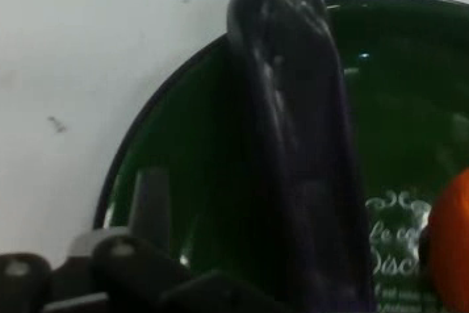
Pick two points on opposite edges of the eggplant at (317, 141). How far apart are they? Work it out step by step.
Actual size ≈ 3.1 cm
Opposite edges: (268, 155), (349, 133)
Size in pixels = √((349 − 268)² + (155 − 133)²) = 84 px
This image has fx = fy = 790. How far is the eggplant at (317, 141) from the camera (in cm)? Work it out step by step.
Distance = focal length × actual size / size in pixels = 790 × 3.1 / 84 = 29.2 cm
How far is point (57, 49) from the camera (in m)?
0.378
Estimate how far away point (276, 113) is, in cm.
29.3
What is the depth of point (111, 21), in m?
0.385
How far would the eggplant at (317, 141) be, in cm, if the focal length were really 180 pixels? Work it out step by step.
Distance = focal length × actual size / size in pixels = 180 × 3.1 / 84 = 6.6 cm
